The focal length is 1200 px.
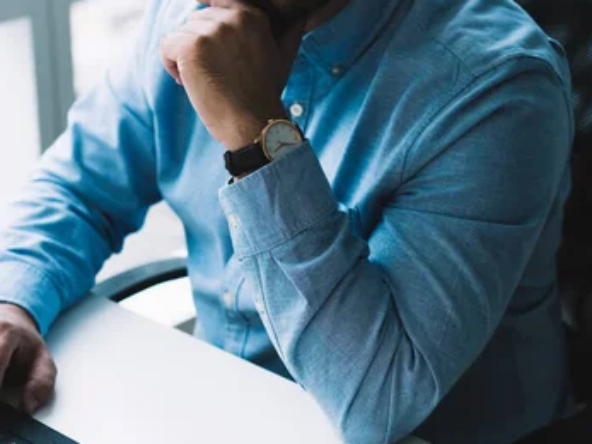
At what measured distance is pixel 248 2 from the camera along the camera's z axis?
4.20 feet

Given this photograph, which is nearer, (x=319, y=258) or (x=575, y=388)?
(x=319, y=258)

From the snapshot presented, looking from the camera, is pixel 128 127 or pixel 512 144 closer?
pixel 512 144

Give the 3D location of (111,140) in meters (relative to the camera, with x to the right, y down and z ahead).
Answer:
(-0.23, -0.10, 1.47)

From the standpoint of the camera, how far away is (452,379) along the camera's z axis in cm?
114

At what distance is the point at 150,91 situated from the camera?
1.45 m

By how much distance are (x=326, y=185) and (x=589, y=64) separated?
420 mm

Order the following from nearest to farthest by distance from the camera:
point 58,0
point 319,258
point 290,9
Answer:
point 319,258
point 290,9
point 58,0

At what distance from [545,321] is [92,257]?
536mm

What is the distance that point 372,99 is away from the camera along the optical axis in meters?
1.24

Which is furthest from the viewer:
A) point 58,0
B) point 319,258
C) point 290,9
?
point 58,0

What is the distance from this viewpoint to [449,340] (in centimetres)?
113

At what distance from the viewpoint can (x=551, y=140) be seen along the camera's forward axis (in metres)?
1.19

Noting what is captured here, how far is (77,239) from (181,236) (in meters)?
1.37

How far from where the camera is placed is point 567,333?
4.63 feet

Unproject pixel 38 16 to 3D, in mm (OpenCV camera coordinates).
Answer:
(-441, -352, 2046)

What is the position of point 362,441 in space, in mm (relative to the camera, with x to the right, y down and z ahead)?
(60, 196, 1076)

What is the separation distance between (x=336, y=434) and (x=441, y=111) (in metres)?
0.33

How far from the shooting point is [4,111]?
2.14 metres

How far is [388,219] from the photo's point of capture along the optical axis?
117 cm

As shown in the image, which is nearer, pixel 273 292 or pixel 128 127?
pixel 273 292

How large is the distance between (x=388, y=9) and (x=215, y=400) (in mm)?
457

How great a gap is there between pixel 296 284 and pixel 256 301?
0.22 ft
